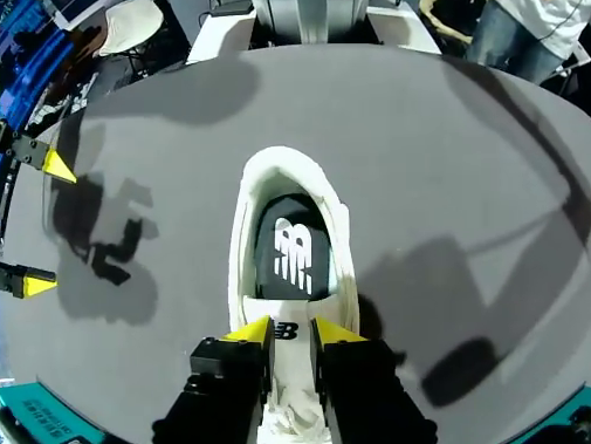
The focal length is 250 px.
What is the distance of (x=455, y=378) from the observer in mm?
185

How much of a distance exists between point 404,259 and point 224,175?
209mm

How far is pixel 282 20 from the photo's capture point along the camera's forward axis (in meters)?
0.52

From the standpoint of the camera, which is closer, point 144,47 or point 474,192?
point 474,192

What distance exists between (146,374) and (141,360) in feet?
0.06

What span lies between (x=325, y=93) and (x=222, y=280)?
249 mm

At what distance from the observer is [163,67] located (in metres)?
1.36

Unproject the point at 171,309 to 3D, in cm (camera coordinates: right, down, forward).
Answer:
(-13.6, 9.4, 23.4)

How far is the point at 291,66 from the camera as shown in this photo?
0.30m

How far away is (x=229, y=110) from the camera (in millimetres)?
287

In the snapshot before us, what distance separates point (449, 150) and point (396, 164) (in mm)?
79

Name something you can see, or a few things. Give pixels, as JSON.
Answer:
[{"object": "white tongue", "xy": [290, 352]}]

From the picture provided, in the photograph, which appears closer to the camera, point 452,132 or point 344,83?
point 452,132

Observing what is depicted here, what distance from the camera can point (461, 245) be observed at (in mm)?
220

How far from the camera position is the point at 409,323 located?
0.21 meters

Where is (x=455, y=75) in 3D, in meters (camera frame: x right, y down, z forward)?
(0.244, -0.228, 0.272)

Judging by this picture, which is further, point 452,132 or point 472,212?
point 452,132

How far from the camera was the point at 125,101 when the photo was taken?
0.32m
